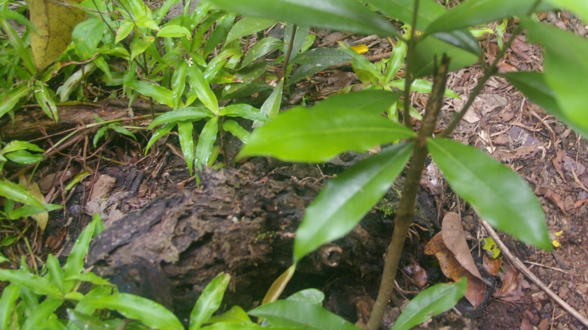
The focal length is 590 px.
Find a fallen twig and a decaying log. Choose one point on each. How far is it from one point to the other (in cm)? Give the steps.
Fallen twig: pixel (560, 300), depth ≈ 66.2 cm
Decaying log: pixel (230, 239), depth ≈ 57.0 cm
Difference across the image ≈ 36.3 cm
Depth difference = 66.2 − 57.0 = 9.2 cm
Straight-line distance = √(difference across the image² + depth difference²) = √(36.3² + 9.2²) = 37.4 cm
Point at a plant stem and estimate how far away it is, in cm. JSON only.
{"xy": [408, 198], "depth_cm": 45.1}
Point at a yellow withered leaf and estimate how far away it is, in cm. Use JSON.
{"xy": [53, 22], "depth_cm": 70.6}
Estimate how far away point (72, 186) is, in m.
0.709
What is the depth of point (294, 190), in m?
0.614
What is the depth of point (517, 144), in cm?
81.0
